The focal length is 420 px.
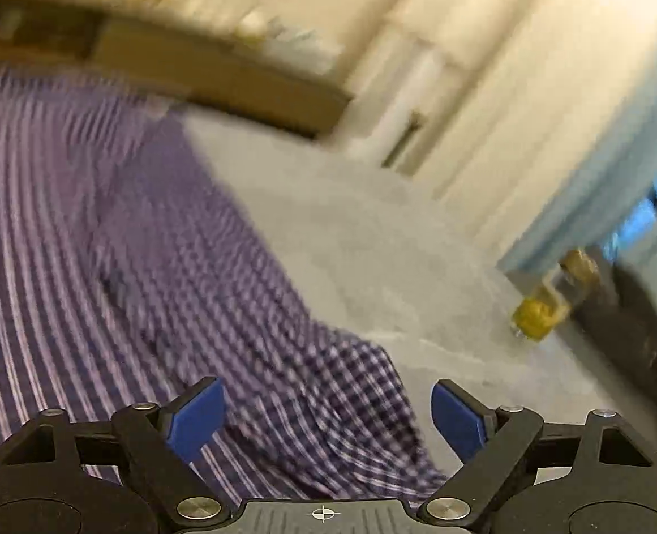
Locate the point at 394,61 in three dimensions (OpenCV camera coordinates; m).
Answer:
(0.311, -0.977, 1.821)

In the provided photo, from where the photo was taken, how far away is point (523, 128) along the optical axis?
1713mm

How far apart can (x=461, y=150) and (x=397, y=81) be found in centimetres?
45.2

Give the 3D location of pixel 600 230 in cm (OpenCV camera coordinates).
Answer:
(113.6, -16.9, 150.0)

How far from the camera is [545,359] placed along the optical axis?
591 mm

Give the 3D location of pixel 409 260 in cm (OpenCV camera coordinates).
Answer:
(11.0, -1.0, 57.1)

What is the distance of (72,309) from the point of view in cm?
21.6

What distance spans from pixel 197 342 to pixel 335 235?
0.924 ft

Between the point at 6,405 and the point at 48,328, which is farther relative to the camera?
the point at 48,328

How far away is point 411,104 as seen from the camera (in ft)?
6.347

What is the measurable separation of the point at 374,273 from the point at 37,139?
0.388 m

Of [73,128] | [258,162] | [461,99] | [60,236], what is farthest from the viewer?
[461,99]

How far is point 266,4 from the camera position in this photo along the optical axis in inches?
65.66

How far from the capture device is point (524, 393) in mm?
470

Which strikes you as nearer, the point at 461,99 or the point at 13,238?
the point at 13,238

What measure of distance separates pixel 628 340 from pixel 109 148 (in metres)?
1.503

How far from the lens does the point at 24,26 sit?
41.38 inches

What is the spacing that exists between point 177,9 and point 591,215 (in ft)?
6.200

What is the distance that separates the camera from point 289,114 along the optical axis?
1805 millimetres

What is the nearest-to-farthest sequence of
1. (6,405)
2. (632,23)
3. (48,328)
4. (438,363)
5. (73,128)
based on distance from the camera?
(6,405), (48,328), (73,128), (438,363), (632,23)

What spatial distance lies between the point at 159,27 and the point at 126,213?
131.0 centimetres

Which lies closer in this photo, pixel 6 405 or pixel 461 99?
pixel 6 405

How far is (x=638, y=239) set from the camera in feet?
4.471
